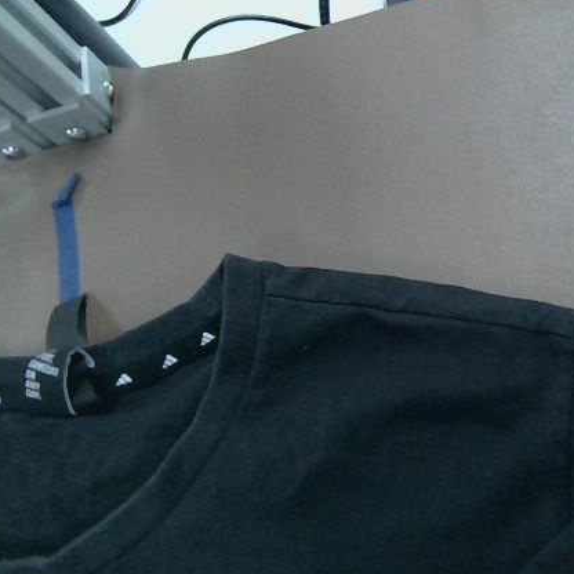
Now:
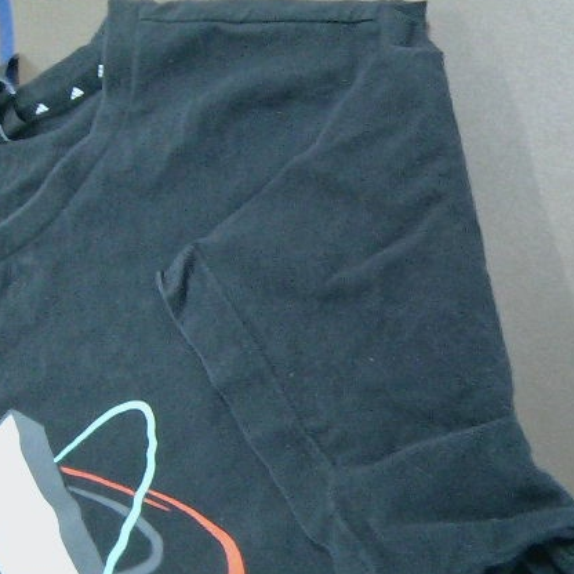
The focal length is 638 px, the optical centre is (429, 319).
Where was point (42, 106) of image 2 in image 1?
[124, 377]
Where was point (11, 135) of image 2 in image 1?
[80, 409]
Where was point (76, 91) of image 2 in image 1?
[169, 359]
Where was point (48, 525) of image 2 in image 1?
out of view
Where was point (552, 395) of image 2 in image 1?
out of view
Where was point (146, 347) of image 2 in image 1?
out of view
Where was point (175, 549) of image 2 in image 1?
out of view
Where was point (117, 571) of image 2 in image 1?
out of view
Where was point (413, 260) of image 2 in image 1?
out of view
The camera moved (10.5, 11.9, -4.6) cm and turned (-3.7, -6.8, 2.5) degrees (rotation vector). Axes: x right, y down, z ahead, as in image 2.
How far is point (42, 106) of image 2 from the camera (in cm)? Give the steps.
In image 1: (124, 377)
Lens distortion: small
Corrected for the turn = (124, 377) rotated by (3.7, 6.8, -2.5) degrees = (215, 345)
Disparity in y = 345 - 106 = 239 px
Pixels from centre = 345 - 319 = 26 px
Depth = (focal length * move down - pixels from centre * move ahead) / disparity = (638 * 11.9 - 26 * (-4.6)) / 239 = (7592.2 - (-119.6)) / 239 = 7711.8 / 239 = 32.3 cm
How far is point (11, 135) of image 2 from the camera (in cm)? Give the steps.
In image 1: (80, 409)
Lens distortion: small
Corrected for the turn = (80, 409) rotated by (3.7, 6.8, -2.5) degrees = (178, 376)
Disparity in y = 376 - 135 = 241 px
Pixels from centre = 376 - 319 = 57 px
Depth = (focal length * move down - pixels from centre * move ahead) / disparity = (638 * 11.9 - 57 * (-4.6)) / 241 = (7592.2 - (-262.2)) / 241 = 7854.4 / 241 = 32.6 cm
